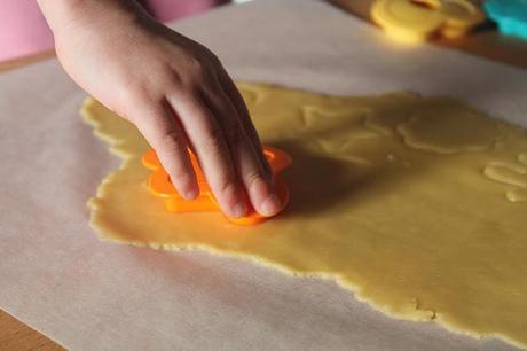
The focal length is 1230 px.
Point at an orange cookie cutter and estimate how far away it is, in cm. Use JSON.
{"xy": [205, 193], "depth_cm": 60.0}
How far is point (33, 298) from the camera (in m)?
0.550
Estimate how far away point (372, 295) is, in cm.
54.9
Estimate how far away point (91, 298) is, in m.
0.548
